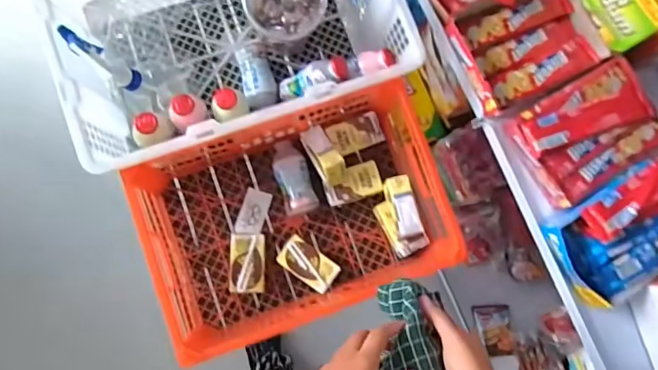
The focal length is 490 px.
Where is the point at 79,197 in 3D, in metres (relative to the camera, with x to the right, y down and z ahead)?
(-0.801, 0.042, 1.586)

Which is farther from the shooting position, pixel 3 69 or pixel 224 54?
pixel 3 69

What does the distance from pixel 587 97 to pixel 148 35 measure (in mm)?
680

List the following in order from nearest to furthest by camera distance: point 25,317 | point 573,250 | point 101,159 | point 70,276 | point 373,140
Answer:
point 101,159 < point 573,250 < point 373,140 < point 25,317 < point 70,276

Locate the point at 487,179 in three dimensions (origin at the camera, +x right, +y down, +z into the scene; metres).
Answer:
(0.324, -0.011, 1.006)

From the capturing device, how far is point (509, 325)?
104.6 cm

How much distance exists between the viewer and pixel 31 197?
1469 millimetres

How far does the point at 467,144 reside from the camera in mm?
991

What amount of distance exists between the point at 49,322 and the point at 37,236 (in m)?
0.26

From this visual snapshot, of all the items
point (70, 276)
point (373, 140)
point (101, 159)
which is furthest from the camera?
point (70, 276)

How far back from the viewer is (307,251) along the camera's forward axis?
2.486 feet

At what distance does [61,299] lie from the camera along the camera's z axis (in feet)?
4.91

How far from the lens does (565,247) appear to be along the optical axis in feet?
2.25

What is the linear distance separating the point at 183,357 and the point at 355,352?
26.9cm

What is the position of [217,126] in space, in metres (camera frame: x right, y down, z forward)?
(-0.145, -0.076, 0.641)

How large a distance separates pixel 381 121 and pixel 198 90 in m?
0.30

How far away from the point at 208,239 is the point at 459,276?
0.57m

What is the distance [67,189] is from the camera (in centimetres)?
156.2

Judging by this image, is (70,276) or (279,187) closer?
(279,187)

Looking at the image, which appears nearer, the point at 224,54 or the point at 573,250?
the point at 573,250

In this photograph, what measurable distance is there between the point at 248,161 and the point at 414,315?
0.41 metres

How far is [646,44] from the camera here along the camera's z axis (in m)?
0.79

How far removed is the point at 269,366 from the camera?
107.1cm
